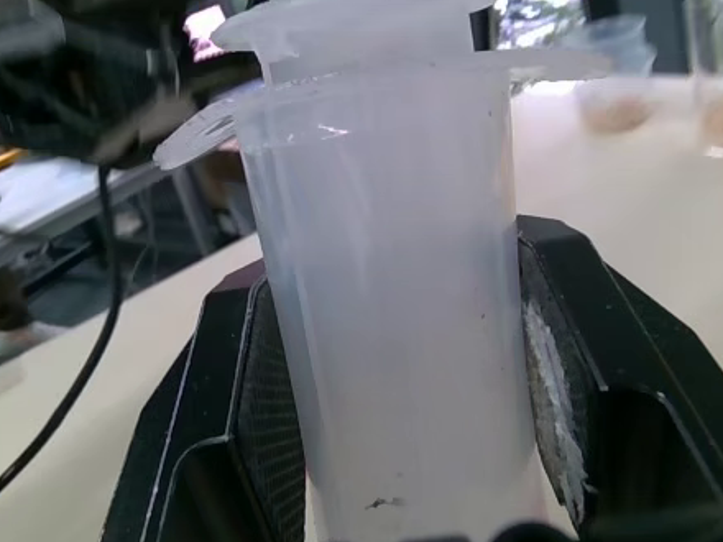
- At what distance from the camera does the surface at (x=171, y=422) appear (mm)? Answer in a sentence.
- From where the picture was taken, the surface at (x=171, y=422) is about 64 millimeters away.
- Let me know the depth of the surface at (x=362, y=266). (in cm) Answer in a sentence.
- The surface at (x=362, y=266) is at a depth of 7.5 centimeters.
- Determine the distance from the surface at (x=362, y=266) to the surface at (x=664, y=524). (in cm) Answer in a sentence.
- distance from the surface at (x=362, y=266) to the surface at (x=664, y=524) is roughly 3.9 centimeters
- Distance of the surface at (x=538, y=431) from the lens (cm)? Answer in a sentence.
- In this image, the depth of the surface at (x=538, y=431) is roughly 8.5 centimeters.
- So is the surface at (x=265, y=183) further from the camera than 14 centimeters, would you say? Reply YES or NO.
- NO
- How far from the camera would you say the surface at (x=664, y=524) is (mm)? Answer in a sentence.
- In camera coordinates, the surface at (x=664, y=524) has a depth of 63 millimeters.
